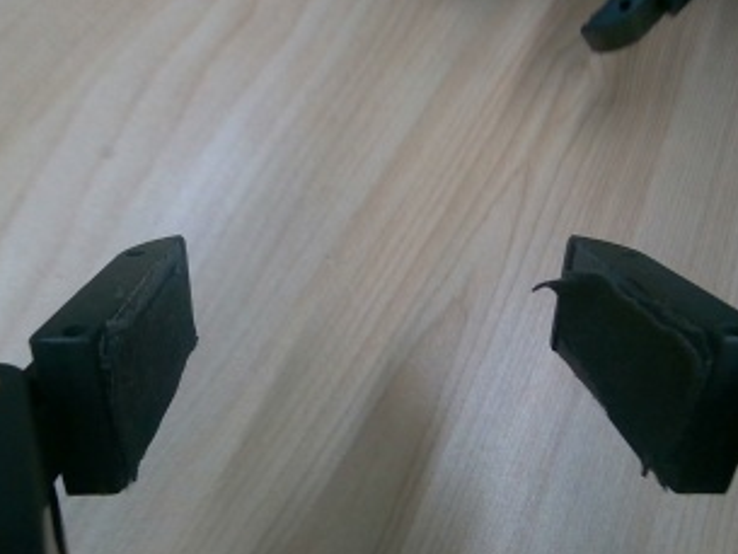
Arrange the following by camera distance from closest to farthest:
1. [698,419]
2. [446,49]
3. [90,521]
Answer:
[698,419]
[90,521]
[446,49]

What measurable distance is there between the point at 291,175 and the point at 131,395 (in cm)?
9.7

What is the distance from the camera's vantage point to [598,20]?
15.7cm

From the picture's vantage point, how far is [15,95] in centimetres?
15.7

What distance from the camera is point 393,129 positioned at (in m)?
0.170

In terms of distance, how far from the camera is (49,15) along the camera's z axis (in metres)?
0.170

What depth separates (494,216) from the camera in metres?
0.162

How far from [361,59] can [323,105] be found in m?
0.025

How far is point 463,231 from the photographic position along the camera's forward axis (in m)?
0.158

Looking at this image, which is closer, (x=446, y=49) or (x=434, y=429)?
(x=434, y=429)

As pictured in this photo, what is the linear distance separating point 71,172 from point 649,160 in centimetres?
18.3

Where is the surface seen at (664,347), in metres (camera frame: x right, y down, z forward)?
(0.041, 0.010, 0.075)

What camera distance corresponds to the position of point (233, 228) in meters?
0.149

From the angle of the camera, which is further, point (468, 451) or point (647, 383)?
point (468, 451)

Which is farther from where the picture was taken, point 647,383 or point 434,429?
point 434,429

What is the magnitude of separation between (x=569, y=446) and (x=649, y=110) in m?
0.122

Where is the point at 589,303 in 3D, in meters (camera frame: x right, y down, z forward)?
(0.038, 0.005, 0.092)

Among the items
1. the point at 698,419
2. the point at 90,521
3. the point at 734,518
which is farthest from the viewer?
the point at 734,518

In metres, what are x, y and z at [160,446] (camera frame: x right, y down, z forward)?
(-0.051, 0.041, 0.124)

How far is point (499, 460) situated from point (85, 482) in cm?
9.7

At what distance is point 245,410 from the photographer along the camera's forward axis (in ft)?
0.427

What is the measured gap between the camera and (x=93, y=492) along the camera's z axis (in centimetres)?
7.2

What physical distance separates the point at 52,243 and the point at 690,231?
7.49 inches
